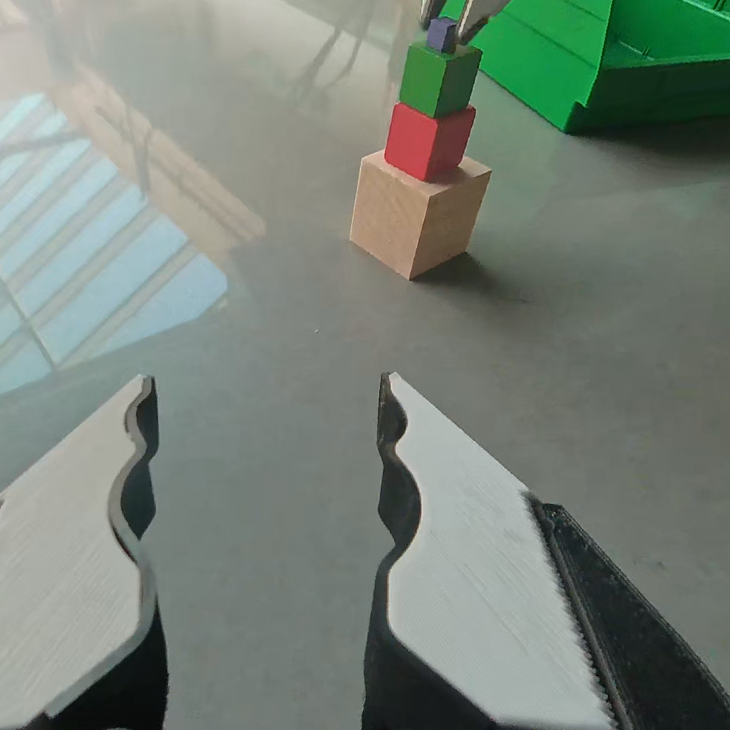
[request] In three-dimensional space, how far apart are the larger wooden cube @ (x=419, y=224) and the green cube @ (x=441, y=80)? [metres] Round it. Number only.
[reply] 0.07
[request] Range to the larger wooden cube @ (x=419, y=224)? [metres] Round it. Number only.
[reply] 0.32
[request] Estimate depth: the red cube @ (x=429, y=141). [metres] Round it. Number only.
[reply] 0.31
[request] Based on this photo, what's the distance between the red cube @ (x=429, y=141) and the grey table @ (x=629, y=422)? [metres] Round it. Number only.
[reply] 0.17
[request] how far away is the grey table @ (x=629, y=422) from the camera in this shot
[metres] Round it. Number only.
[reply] 0.29
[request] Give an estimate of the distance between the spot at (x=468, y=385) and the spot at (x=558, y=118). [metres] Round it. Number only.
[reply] 0.32
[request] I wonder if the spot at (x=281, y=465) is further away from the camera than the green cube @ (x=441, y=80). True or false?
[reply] False.
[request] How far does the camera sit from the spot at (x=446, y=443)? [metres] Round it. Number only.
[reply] 0.11
